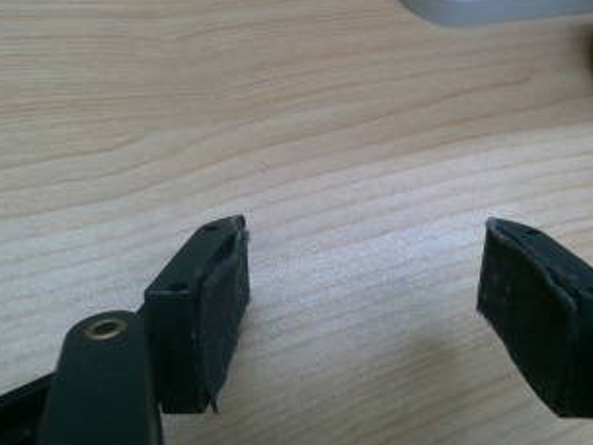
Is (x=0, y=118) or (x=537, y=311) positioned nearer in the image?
(x=537, y=311)

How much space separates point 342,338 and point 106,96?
0.112 m

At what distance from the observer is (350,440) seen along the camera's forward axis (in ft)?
0.318

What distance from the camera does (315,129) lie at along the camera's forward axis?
0.482 ft

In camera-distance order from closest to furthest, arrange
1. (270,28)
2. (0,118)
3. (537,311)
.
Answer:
1. (537,311)
2. (0,118)
3. (270,28)

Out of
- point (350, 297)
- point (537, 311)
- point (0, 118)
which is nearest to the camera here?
point (537, 311)

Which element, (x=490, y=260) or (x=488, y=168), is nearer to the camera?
(x=490, y=260)

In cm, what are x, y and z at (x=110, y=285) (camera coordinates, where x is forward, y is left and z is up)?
(11.2, 4.8, -1.6)

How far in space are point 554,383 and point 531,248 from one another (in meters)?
0.024

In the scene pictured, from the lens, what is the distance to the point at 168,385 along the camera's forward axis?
0.070 m

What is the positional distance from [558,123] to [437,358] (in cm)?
11.3

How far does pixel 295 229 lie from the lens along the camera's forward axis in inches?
4.94

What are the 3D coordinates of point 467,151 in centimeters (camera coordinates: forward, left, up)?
(14.8, -6.2, 2.6)

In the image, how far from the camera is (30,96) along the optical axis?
14.3 centimetres

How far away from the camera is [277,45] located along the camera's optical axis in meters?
0.169

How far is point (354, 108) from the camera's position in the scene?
0.154 metres

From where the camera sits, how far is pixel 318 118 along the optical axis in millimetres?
150

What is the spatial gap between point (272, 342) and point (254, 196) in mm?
45

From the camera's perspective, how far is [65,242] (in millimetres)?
117

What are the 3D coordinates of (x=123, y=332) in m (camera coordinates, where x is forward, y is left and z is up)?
(0.065, 0.026, -0.017)

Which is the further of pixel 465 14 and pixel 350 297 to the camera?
pixel 465 14

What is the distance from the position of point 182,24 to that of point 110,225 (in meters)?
0.094

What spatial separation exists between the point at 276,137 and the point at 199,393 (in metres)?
0.093
